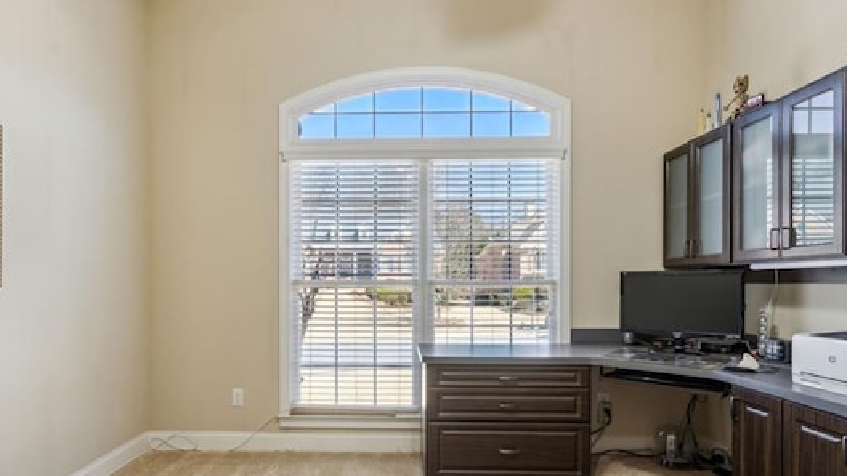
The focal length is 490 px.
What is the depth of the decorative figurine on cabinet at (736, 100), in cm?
277.7
